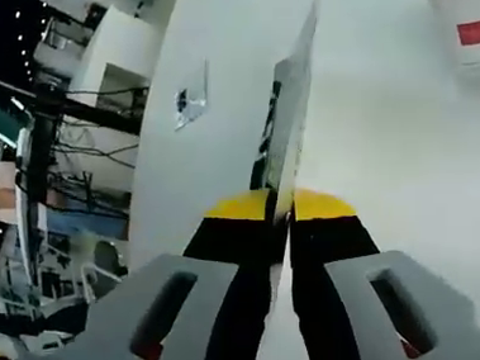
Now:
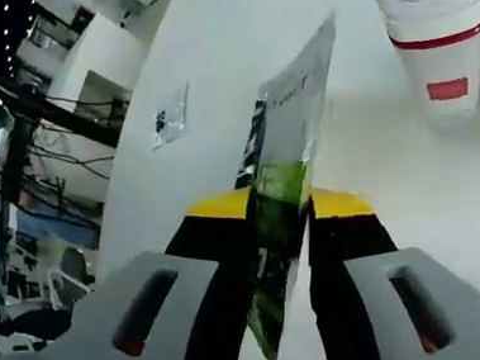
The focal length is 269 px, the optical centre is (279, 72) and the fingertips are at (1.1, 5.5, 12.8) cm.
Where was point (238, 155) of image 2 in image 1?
[256, 138]
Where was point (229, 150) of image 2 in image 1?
[247, 130]
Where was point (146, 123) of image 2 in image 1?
[167, 108]
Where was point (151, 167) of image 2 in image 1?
[174, 151]
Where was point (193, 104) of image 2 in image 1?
[213, 80]
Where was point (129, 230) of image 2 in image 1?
[157, 218]
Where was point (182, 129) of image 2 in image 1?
[204, 105]
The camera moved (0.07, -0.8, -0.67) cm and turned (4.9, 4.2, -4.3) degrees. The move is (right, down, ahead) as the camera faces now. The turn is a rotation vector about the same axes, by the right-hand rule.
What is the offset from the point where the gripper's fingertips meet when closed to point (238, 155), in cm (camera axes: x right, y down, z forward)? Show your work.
In image 1: (256, 138)
Lens distortion: small
Without the rotation = (256, 138) rotated by (-4.9, -4.2, 4.3) degrees = (229, 161)
Disparity in x = 229 − 238 = -9 px, too small to triangulate
Estimated depth ≈ 19.5 cm
Right of the camera ≈ -3.1 cm
Down from the camera ≈ 6.3 cm
Offset = (right, down, depth) − fingertips = (-3.1, 6.3, 19.5) − (1.1, 5.5, 12.8) = (-4.2, 0.8, 6.7) cm
Between the fingers? no
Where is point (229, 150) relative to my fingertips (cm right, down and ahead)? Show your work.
In image 1: (247, 130)
Lens distortion: small
Without the rotation = (247, 130) rotated by (-4.9, -4.2, 4.3) degrees = (221, 152)
Disparity in x = 221 − 229 = -8 px, too small to triangulate
Estimated depth ≈ 20.3 cm
Right of the camera ≈ -3.9 cm
Down from the camera ≈ 6.1 cm
Offset = (right, down, depth) − fingertips = (-3.9, 6.1, 20.3) − (1.1, 5.5, 12.8) = (-5.0, 0.6, 7.5) cm
Between the fingers? no
